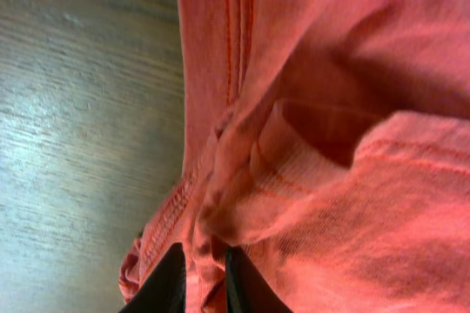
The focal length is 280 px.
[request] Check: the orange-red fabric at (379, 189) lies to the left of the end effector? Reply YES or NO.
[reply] NO
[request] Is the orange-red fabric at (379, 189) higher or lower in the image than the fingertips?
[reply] Higher
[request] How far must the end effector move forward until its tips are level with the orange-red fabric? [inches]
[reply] Around 0.8 inches
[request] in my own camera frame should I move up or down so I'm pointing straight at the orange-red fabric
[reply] Up
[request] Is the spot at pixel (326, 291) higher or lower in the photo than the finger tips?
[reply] Lower
